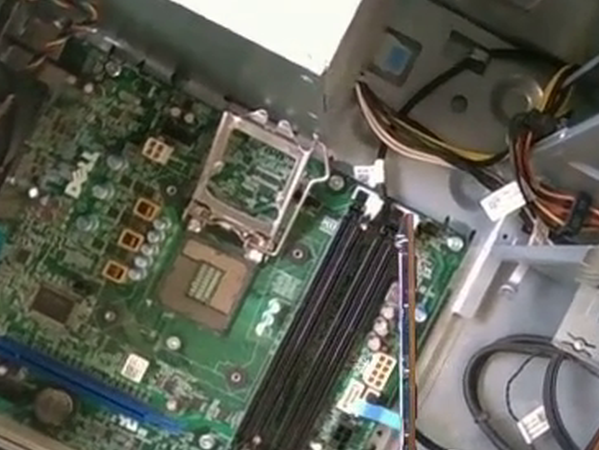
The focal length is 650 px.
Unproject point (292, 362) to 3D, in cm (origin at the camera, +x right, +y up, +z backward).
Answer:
(-0.3, -7.3, -34.4)

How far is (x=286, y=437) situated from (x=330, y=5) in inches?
8.91

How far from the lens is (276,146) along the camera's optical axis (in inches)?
13.13

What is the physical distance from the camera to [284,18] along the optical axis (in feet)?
0.697

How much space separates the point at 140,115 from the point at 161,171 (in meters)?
0.031

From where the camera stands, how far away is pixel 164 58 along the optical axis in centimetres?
34.6

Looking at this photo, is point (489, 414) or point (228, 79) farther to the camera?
point (489, 414)

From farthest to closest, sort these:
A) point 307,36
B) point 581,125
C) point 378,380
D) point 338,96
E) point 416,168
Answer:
1. point 416,168
2. point 378,380
3. point 338,96
4. point 581,125
5. point 307,36

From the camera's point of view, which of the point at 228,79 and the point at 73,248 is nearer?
the point at 228,79

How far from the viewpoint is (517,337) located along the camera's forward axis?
353 millimetres

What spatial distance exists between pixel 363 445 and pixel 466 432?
0.199 ft

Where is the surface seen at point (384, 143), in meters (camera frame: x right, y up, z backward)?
(0.046, 0.043, -0.350)

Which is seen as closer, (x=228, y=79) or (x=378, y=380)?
(x=228, y=79)

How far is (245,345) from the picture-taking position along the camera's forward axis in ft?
1.156

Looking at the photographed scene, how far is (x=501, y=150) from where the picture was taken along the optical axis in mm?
357

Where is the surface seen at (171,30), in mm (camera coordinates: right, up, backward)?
(-49, 75, -264)

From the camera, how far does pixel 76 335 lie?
1.173 ft

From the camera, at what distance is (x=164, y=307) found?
354 millimetres

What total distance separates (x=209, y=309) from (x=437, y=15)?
204mm

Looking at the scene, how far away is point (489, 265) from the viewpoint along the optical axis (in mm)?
352

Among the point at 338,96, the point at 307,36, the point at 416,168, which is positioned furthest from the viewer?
the point at 416,168

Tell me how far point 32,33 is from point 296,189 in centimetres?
14.0

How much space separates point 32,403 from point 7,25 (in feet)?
0.627
